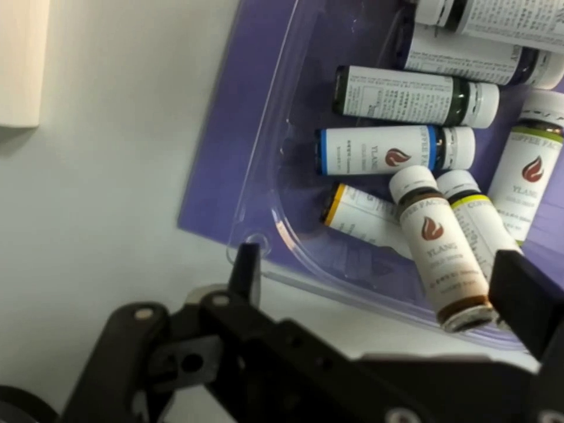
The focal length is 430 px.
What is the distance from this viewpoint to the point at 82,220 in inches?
10.49

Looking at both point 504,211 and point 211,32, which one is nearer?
point 504,211

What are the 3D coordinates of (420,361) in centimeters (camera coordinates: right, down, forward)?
(3.1, 3.3, 9.5)

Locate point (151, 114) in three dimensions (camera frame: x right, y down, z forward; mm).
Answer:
(-74, -55, 250)

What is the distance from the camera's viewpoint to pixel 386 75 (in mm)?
205

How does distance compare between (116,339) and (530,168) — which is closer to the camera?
(116,339)

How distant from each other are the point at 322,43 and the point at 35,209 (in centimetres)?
19.8

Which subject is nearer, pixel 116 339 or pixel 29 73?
pixel 116 339

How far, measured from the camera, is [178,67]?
0.244m

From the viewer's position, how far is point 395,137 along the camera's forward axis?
0.681 feet

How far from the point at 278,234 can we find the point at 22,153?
16.2cm

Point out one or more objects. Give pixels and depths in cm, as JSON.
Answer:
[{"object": "yellow-banded bottle", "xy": [480, 226], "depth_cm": 19.2}, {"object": "orange-banded bottle", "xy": [359, 214], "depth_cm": 21.8}, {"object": "brown-banded bottle", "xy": [442, 253], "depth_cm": 17.7}]

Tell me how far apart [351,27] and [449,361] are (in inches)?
7.30

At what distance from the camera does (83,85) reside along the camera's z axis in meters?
0.254

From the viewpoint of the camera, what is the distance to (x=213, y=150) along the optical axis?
0.812 feet

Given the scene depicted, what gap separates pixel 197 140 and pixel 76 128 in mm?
73

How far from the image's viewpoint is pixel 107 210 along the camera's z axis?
263mm

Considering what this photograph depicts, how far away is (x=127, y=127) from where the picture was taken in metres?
0.253
